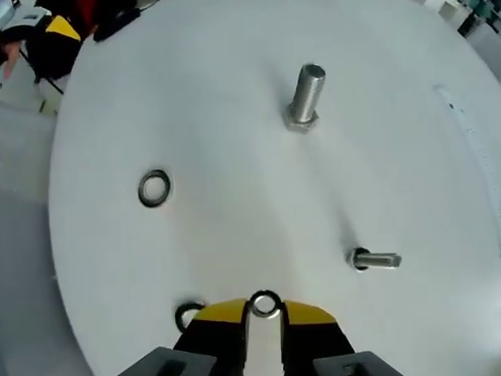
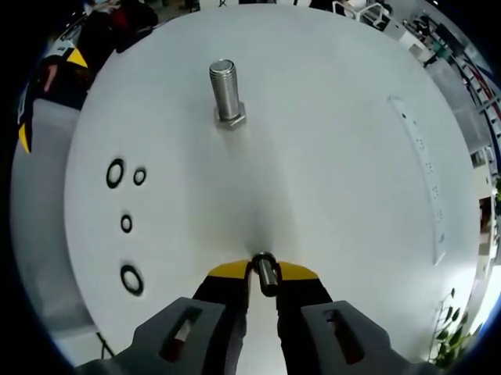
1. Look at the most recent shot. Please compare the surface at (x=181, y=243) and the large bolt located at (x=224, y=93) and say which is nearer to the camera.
The large bolt located at (x=224, y=93).
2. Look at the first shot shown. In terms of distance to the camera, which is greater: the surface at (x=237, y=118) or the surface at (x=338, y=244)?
It's the surface at (x=237, y=118).
